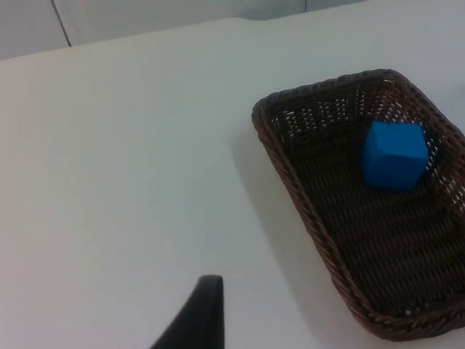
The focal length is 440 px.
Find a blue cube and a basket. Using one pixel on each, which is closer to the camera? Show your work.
Blue cube: at (394, 154), depth ≈ 44.5 cm
Basket: at (320, 87), depth ≈ 51.5 cm
Depths: 44.5 < 51.5
Answer: blue cube
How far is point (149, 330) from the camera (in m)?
0.41
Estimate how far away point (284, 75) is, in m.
0.64
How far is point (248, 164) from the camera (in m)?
0.53
